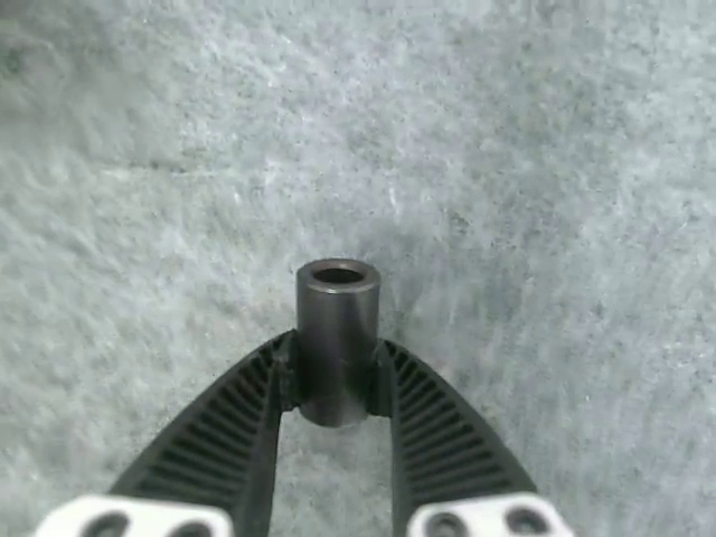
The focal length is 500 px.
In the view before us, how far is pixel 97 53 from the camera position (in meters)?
0.154

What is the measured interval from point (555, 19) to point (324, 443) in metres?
0.161

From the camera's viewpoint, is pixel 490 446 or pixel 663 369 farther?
pixel 663 369

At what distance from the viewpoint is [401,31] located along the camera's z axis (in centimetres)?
16.9

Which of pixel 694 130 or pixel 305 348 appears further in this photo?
pixel 694 130

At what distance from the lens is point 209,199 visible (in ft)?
0.493

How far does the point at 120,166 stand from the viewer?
149mm

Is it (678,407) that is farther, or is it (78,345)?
(678,407)

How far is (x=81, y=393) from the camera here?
138 millimetres

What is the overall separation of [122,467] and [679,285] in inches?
7.05

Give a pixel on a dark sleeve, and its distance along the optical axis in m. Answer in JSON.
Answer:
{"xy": [337, 337], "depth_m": 0.114}

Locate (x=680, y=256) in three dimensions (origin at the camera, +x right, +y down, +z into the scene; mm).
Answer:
(104, -4, 169)

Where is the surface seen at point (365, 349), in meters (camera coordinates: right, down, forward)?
(-0.001, 0.019, 0.118)

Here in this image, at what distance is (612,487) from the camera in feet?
0.504

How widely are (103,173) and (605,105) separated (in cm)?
16.3

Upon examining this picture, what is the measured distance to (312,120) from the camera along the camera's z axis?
0.524 feet

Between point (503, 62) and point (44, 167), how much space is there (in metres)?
0.148

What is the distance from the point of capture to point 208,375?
143 mm
